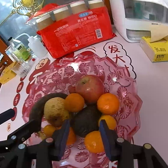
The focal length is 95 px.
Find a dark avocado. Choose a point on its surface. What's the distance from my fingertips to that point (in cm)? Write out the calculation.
Where the fingertips would meet: pixel (85, 123), depth: about 12.9 cm
Dark avocado: pixel (86, 122), depth: about 17.5 cm
Forward = object depth - fingertip depth = 17.5 - 12.9 = 4.6 cm
Right of the fingertips: about 0.3 cm
Down from the fingertips: about 1.1 cm
Distance = sqrt(forward^2 + right^2 + down^2) = sqrt(4.6^2 + 0.3^2 + 1.1^2) = 4.7 cm
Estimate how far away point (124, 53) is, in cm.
29.2
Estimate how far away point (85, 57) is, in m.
0.235
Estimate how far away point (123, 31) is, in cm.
27.7
